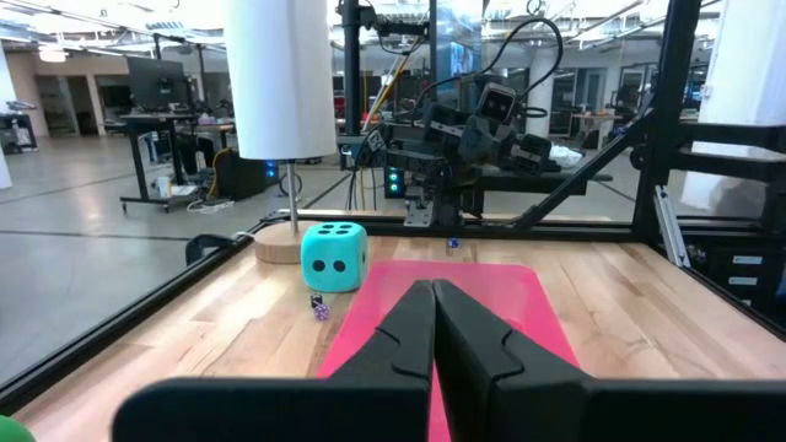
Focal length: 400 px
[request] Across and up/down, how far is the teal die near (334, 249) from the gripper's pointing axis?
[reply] Go 0.093 m left and 0.157 m down.
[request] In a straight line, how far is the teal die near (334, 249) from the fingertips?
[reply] 0.428 m, roughly.
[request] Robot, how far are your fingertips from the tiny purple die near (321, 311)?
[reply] 0.392 m in a straight line.
